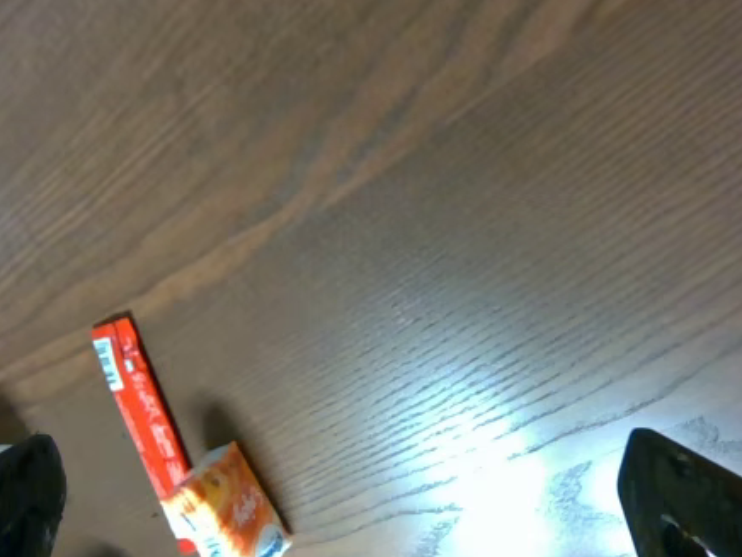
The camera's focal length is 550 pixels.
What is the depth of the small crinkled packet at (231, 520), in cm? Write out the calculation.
Actual span ≈ 5.1 cm
Opposite edges: (192, 542), (269, 500)
Span in pixels = √((269 - 192)² + (542 - 500)²) = 88 px
Depth = focal length × actual span / span in pixels = 550 × 5.1 / 88 = 31.9 cm
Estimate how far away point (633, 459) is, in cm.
9.2
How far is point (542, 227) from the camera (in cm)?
25.9
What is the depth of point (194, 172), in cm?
30.4
